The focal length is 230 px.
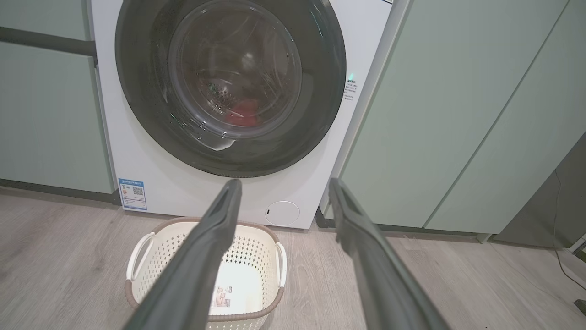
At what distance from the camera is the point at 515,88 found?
2.003ft

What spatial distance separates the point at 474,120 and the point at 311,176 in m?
0.509

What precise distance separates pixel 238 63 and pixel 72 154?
20.04 inches

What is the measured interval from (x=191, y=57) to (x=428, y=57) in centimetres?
56.5

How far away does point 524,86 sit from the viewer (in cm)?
61.0

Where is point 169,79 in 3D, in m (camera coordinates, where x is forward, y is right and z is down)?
(0.510, -0.281, -0.181)

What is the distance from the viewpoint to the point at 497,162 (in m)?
0.742

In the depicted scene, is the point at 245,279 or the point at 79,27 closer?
the point at 79,27

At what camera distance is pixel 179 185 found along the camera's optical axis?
650mm

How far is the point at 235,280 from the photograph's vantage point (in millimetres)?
589

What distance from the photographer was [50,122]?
0.526m

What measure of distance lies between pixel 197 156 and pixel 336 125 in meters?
0.370

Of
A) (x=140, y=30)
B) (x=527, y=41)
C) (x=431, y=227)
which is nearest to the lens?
(x=140, y=30)

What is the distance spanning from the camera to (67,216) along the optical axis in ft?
2.135

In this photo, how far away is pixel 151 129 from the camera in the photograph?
530 millimetres

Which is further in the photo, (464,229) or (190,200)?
(464,229)

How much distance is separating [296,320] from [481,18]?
2.800ft

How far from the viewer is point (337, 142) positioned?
2.031 feet

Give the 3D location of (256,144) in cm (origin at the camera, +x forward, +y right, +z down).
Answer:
(58.3, -9.3, -3.6)

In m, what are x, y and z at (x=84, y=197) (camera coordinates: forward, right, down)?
(0.700, -0.669, 0.129)

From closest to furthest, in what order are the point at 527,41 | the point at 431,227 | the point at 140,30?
the point at 140,30 → the point at 527,41 → the point at 431,227

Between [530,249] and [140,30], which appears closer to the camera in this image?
[140,30]

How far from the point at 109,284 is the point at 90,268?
2.94 inches
